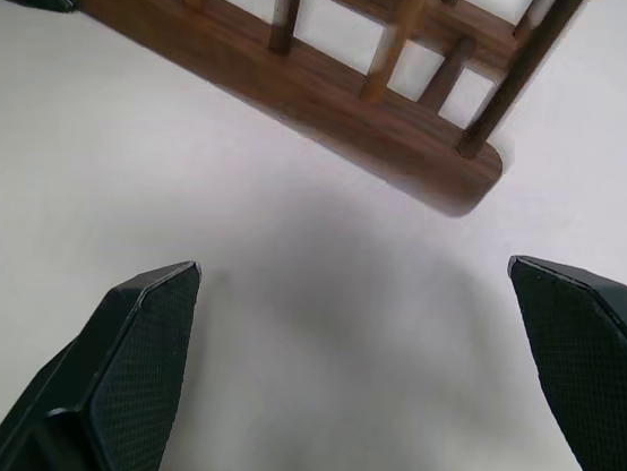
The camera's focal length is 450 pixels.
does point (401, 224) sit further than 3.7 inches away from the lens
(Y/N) Y.
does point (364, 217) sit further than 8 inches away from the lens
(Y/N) N.
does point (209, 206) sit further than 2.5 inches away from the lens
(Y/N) Y.
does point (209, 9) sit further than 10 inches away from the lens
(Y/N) N.
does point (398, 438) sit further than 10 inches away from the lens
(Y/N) N.
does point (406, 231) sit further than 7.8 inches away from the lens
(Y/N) N.
